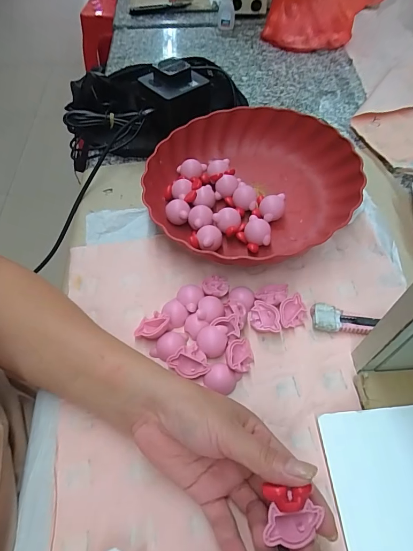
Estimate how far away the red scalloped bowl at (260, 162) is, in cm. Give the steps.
Opposite edges: (141, 185), (366, 185)
Real span ≈ 27.3 cm
Span in pixels = 366 − 141 = 225 px
Focal length ≈ 350 px
Depth = focal length × real span ÷ span in pixels = 350 × 27.3 ÷ 225 = 42.5 cm
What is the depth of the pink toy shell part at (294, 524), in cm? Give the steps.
Opposite edges: (267, 523), (322, 523)
Real span ≈ 3.4 cm
Span in pixels = 322 − 267 = 55 px
Depth = focal length × real span ÷ span in pixels = 350 × 3.4 ÷ 55 = 21.6 cm
